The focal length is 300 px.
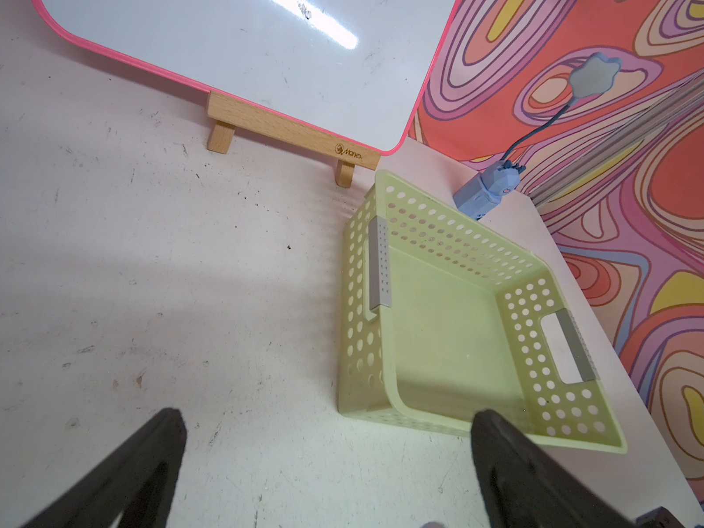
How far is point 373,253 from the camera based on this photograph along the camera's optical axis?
23.8 cm

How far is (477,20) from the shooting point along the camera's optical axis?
48.1 centimetres

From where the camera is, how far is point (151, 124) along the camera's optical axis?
264 millimetres

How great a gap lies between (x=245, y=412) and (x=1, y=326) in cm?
14.8

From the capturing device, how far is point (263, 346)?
232mm

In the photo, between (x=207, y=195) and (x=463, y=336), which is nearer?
(x=207, y=195)

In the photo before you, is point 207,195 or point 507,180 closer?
point 207,195

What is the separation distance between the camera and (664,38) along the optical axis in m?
0.572

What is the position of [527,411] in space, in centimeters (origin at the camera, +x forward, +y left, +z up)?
(37.6, -21.0, -16.7)

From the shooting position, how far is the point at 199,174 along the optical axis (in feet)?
0.884

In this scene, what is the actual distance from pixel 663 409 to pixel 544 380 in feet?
1.556

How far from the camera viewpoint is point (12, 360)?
0.486 feet

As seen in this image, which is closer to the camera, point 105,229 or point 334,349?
point 105,229

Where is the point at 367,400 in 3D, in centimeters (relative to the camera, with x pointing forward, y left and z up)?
(21.0, -1.0, -9.0)

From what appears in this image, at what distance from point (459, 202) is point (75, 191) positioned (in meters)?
0.526

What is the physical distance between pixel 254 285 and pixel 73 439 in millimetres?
141

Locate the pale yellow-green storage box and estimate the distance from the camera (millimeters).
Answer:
(455, 237), 365 millimeters

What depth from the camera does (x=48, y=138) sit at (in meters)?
0.207
